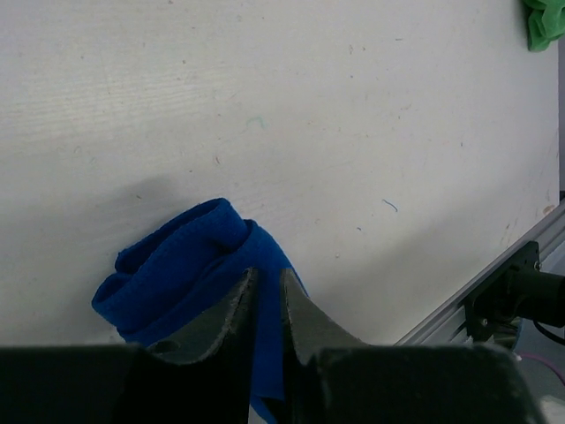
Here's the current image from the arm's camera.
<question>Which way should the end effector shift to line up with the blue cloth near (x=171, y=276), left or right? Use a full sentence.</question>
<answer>To line up with the blue cloth, the gripper must shift left.</answer>
